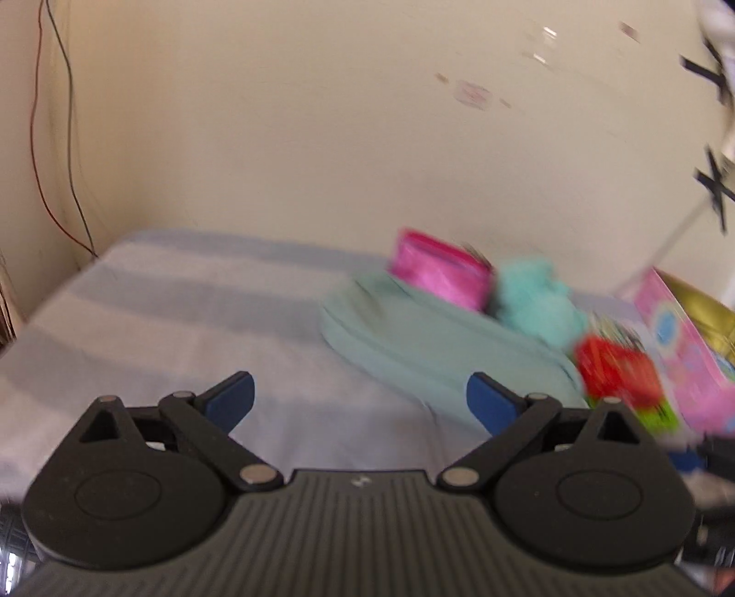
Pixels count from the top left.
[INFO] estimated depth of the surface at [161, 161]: 33 cm
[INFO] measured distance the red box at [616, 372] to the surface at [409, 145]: 30 cm
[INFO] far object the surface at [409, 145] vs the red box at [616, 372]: the surface at [409, 145]
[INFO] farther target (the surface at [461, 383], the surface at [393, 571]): the surface at [461, 383]
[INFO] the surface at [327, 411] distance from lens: 23 cm
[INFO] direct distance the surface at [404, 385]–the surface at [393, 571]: 22 cm
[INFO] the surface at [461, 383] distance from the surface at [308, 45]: 34 cm
